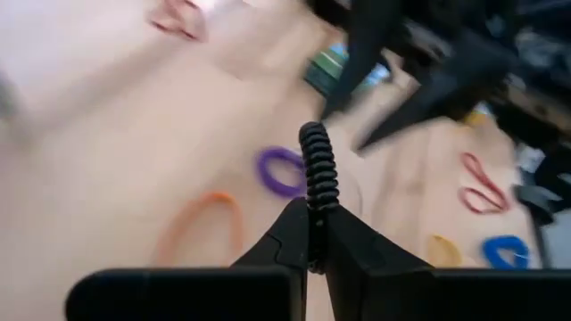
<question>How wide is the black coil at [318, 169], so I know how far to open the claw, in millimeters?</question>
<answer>10 millimeters.</answer>
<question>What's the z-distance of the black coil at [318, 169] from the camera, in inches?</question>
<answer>4 inches.</answer>
